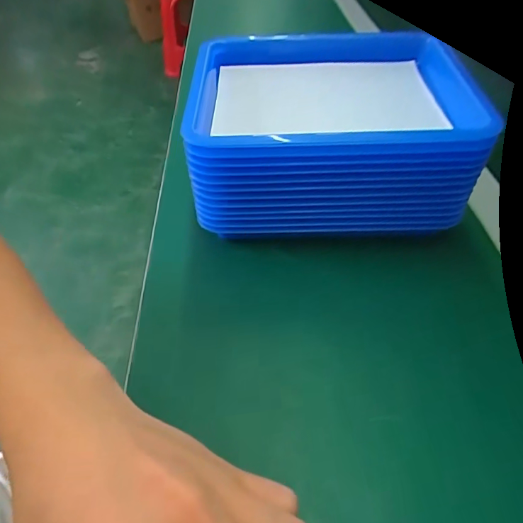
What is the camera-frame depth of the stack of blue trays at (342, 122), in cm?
35.6
